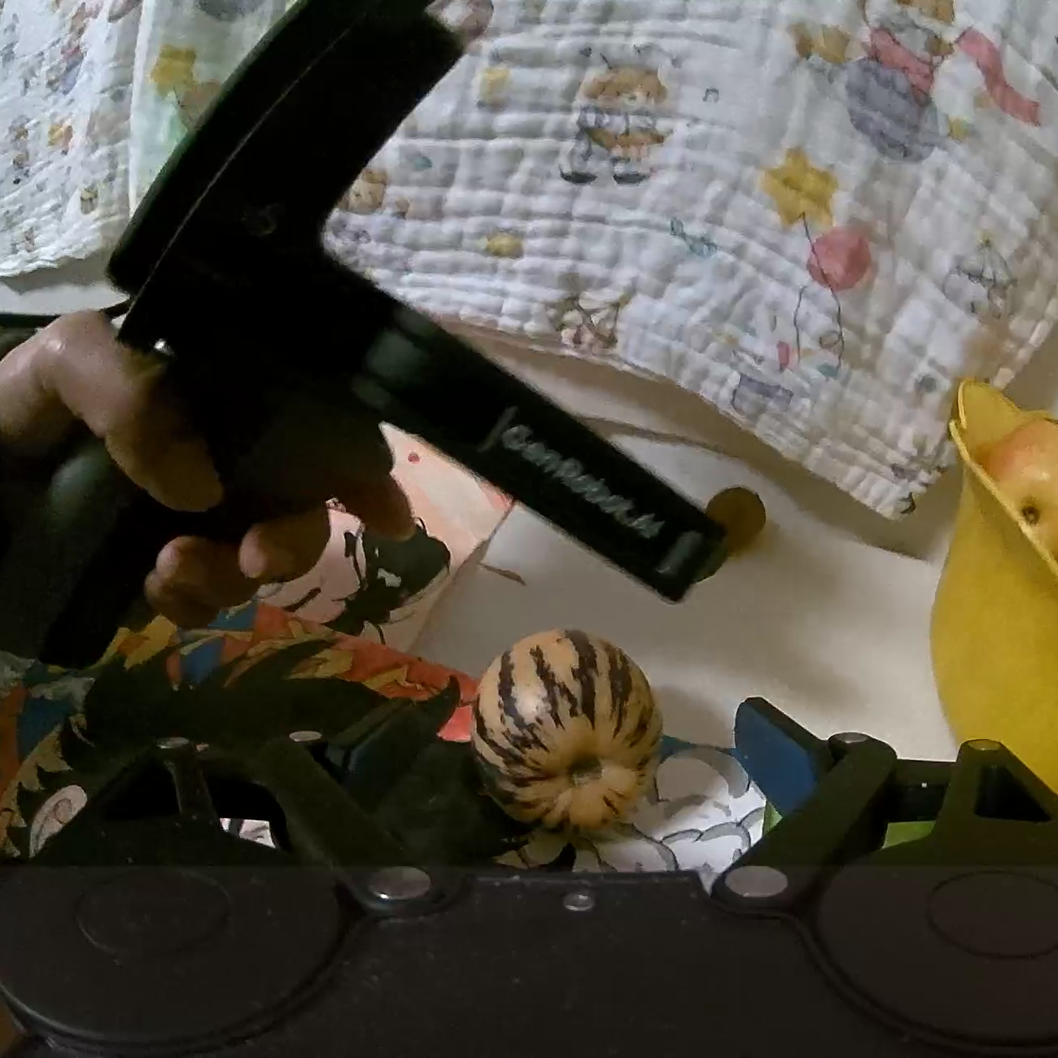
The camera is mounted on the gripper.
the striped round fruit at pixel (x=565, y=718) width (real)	4.5 centimetres.
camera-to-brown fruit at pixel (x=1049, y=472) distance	15.9 centimetres.
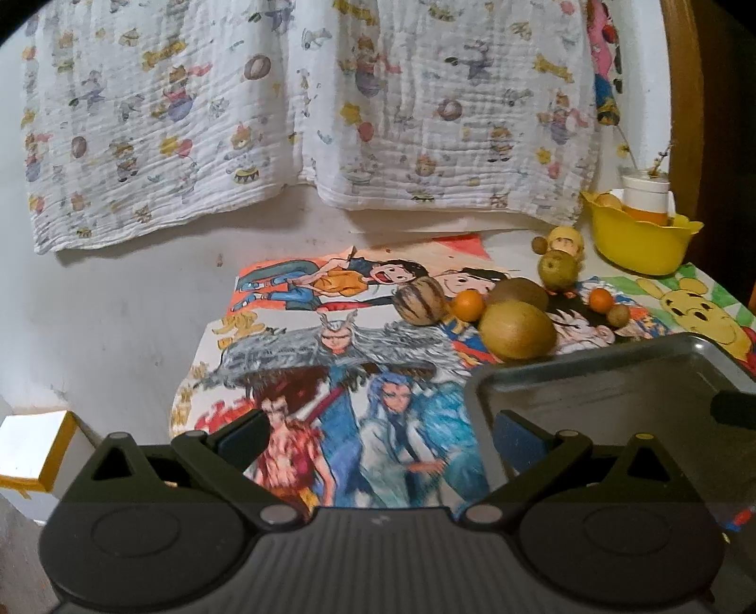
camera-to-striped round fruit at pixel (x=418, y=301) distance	33.7 centimetres.
